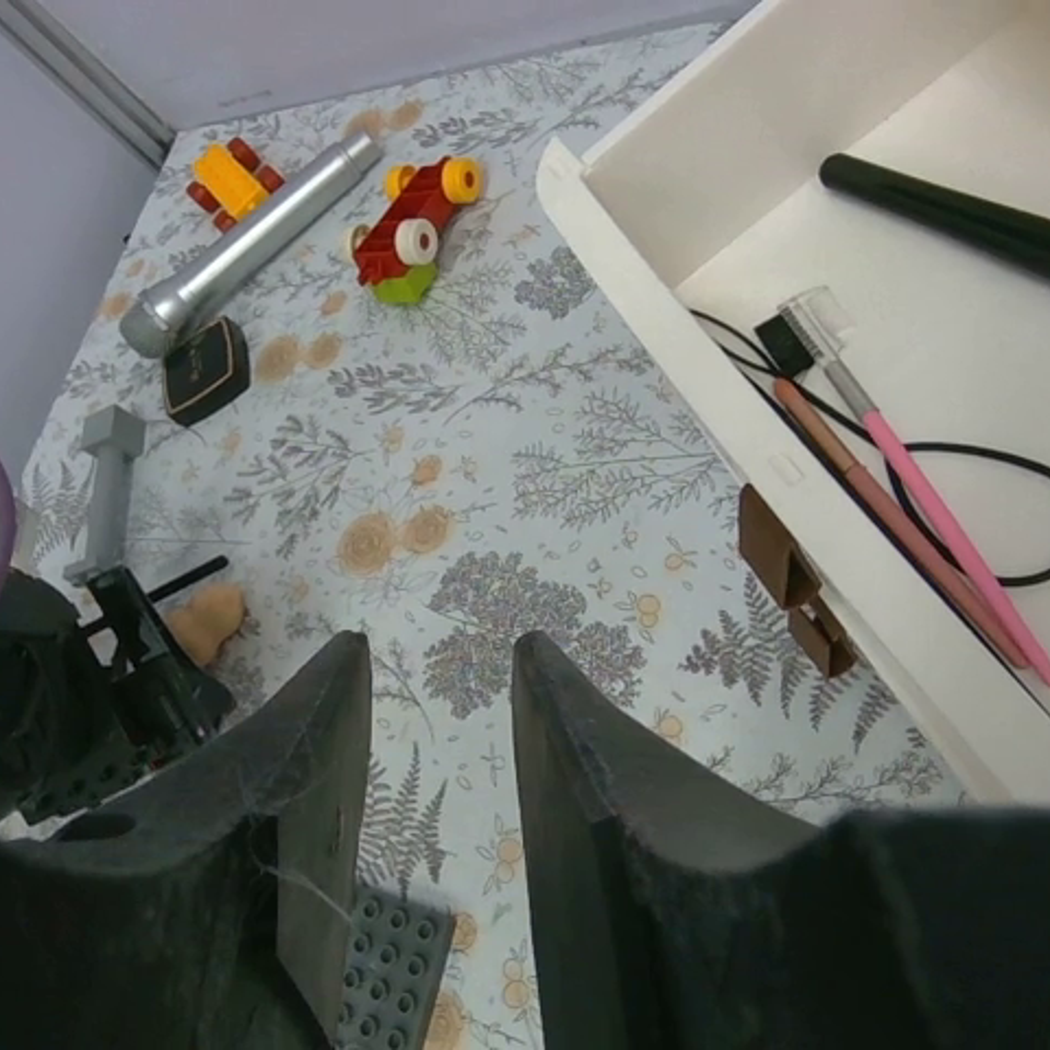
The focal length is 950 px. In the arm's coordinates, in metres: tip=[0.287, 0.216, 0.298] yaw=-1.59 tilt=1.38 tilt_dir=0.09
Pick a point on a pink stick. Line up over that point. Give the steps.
Pink stick: at (935, 508)
Spot straight below the gripper: (818, 875)
Error right in the picture ≈ 0.074 m
Error up in the picture ≈ 0.066 m
Picture right, in the arm's axes = (cos(yaw), sin(yaw)) = (cos(-1.59), sin(-1.59)) = (-0.019, -1.000)
Picture up, in the arm's axes = (-sin(yaw), cos(yaw)) = (1.000, -0.019)
Move = error right × picture right + error up × picture up = 0.074 × (-0.019, -1.000) + 0.066 × (1.000, -0.019) = (0.065, -0.075) m
New position = tip + move = (0.287, 0.216) + (0.065, -0.075) = (0.352, 0.141) m
Length of the move = √(0.065² + (-0.075)²) = 0.099 m
Already lined up (within 0.02 m)? 0.099 ≥ 0.02, so no
